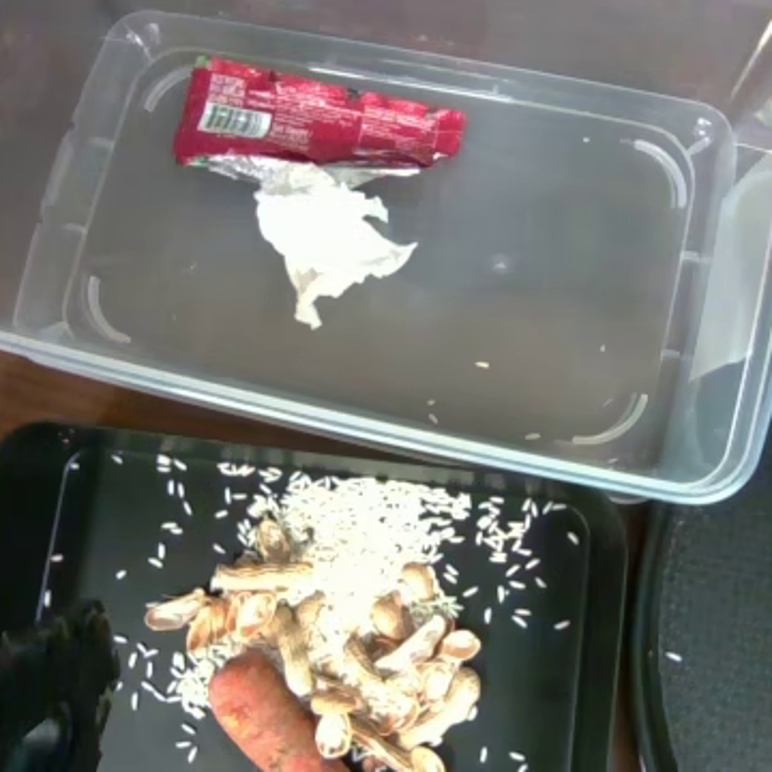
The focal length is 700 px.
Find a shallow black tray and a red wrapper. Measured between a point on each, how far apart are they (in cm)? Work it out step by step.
Shallow black tray: at (78, 505), depth ≈ 33.1 cm
Red wrapper: at (269, 114), depth ≈ 34.1 cm
Difference in the image plane ≈ 21.0 cm
Depth difference = 34.1 − 33.1 = 1.0 cm
Distance = √(difference in the image plane² + depth difference²) = √(21.0² + 1.0²) = 21.0 cm
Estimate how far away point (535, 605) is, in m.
0.307
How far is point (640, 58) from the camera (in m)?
0.313
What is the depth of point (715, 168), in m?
0.326
